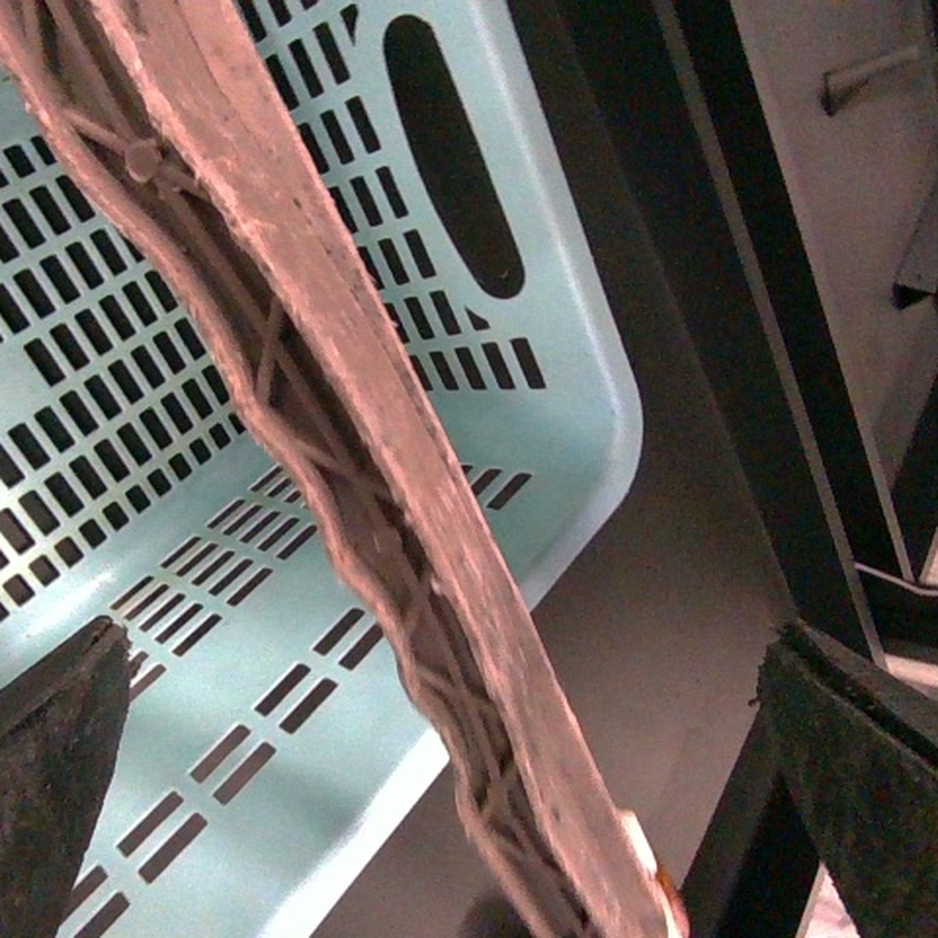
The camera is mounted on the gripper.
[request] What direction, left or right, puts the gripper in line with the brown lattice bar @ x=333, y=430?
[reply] Left!
